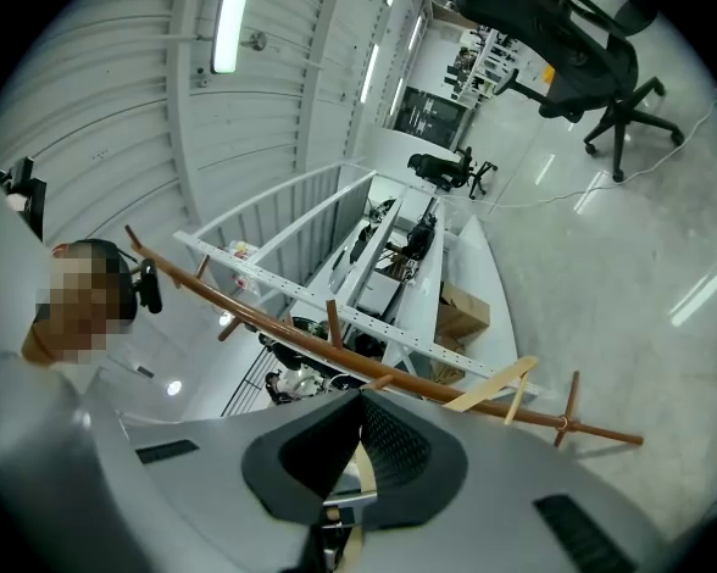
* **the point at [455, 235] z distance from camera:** 2.04m
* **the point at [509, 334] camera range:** 0.72m
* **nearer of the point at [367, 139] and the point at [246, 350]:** the point at [367, 139]
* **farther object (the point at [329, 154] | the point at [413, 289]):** the point at [329, 154]
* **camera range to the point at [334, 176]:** 1.82m
